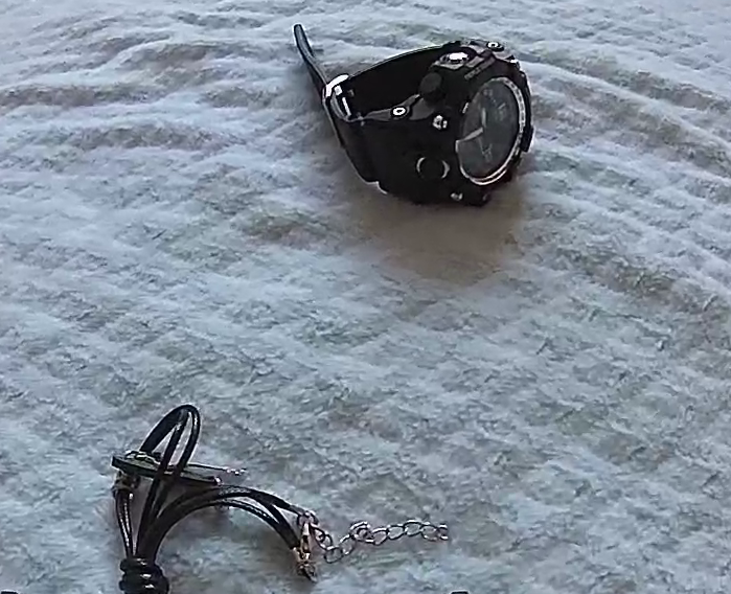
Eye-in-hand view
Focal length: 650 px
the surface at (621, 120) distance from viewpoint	10.0in
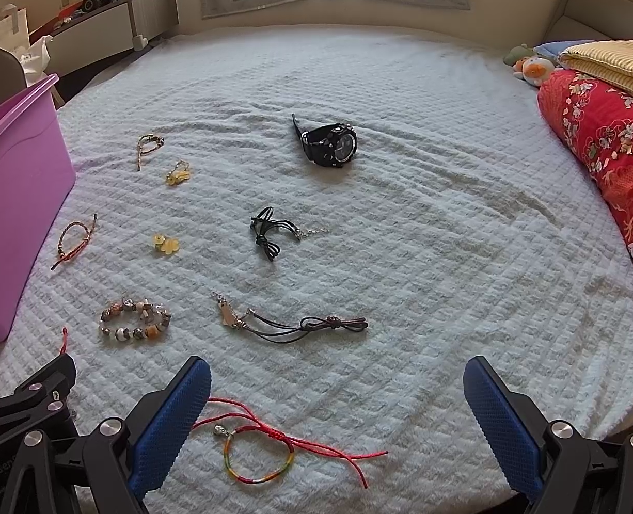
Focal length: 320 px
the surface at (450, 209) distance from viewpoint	14.0in
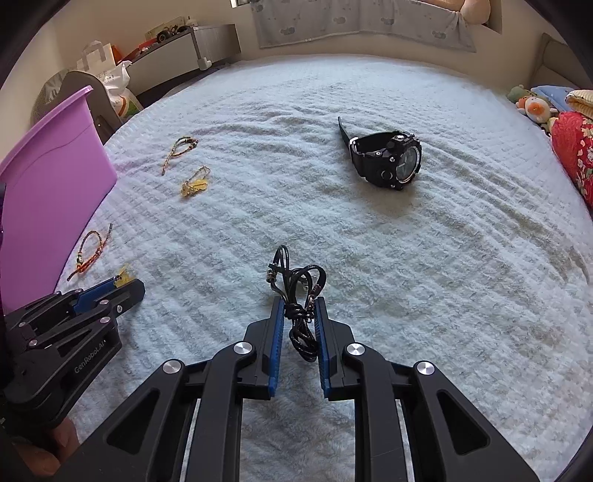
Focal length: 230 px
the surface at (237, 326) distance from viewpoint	5.4in
